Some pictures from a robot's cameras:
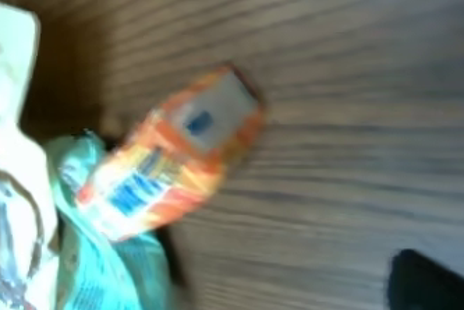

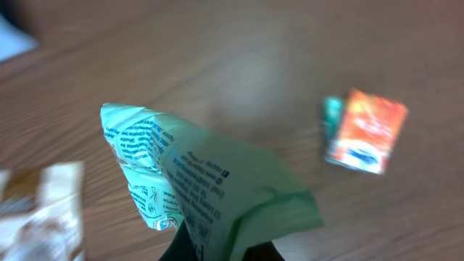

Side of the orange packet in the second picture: right.
